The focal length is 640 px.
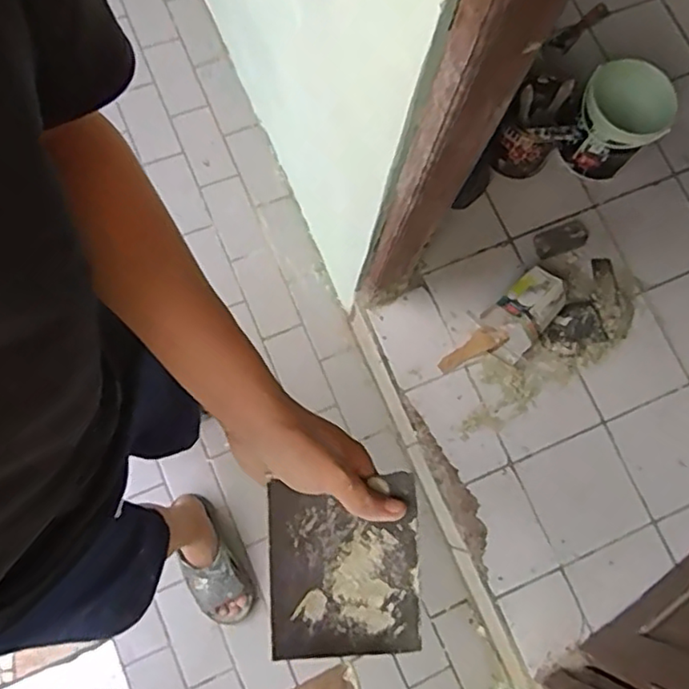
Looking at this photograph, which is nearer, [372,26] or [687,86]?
[372,26]

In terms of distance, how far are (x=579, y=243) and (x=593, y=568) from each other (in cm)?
68.1

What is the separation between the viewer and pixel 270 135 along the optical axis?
1556mm

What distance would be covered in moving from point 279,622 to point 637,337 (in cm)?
113.5

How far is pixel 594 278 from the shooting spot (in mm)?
1385

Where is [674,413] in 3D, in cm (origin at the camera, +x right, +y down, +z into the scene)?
(68.7, 14.4, 132.8)

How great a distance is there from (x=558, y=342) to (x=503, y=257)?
0.213m

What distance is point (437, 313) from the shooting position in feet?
4.374

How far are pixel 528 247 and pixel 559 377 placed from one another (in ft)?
0.934

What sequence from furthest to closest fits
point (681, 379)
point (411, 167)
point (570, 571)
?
point (681, 379) → point (570, 571) → point (411, 167)

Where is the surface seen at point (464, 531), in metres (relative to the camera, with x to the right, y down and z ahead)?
(0.237, 0.370, 1.254)

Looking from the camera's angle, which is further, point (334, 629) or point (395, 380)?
point (395, 380)

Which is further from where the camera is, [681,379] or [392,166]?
[681,379]

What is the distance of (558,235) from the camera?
1.367 meters

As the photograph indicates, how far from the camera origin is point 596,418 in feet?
4.305

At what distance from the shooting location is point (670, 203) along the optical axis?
56.98 inches

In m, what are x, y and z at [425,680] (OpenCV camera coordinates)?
(0.171, 0.705, 1.324)

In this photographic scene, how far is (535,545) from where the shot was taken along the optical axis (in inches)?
48.09

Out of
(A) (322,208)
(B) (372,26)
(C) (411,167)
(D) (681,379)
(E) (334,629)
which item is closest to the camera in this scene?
(E) (334,629)

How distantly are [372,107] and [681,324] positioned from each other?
3.021ft

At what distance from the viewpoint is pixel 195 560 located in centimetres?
126.1

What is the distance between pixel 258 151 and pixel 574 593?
1.198 metres

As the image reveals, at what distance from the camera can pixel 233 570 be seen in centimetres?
127.9
